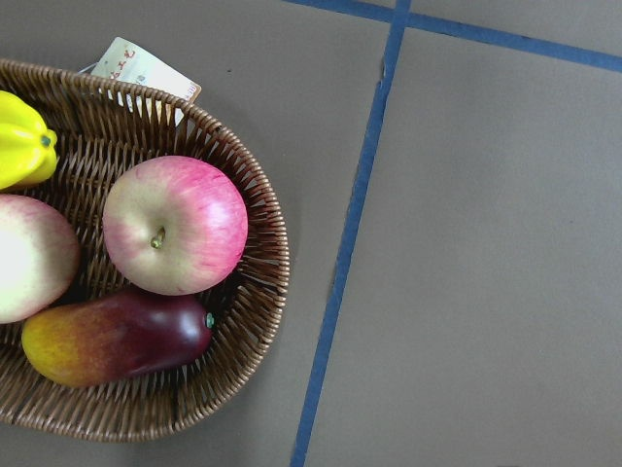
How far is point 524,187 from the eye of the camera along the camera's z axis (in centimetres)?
31.4

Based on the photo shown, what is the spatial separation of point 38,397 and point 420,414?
26.6 cm

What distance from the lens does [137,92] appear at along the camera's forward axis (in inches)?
10.91

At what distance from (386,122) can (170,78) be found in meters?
0.15

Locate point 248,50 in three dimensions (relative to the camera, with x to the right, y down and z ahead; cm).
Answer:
(-4.5, -12.8, 31.6)

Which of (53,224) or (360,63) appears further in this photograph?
(360,63)

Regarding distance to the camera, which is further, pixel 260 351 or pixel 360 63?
pixel 360 63

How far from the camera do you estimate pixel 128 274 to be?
0.822ft

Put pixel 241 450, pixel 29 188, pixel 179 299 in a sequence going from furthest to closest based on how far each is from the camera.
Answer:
pixel 241 450 → pixel 29 188 → pixel 179 299

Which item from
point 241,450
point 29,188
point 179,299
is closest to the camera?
point 179,299

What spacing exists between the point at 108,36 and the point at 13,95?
8.2 centimetres

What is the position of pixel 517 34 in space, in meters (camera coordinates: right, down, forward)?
(0.141, -0.136, 0.308)

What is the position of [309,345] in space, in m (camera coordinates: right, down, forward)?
(-0.002, 0.083, 0.327)

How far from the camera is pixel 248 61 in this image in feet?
1.04

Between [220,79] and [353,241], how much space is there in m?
0.15

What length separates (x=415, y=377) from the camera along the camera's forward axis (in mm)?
326

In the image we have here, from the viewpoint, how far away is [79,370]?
0.891 ft

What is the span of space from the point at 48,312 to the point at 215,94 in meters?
0.18

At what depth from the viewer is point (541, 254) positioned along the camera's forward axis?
0.32 metres

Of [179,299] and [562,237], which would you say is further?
[562,237]

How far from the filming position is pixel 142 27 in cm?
31.8

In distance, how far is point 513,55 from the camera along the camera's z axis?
0.31 m

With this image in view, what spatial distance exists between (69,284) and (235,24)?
0.21 m
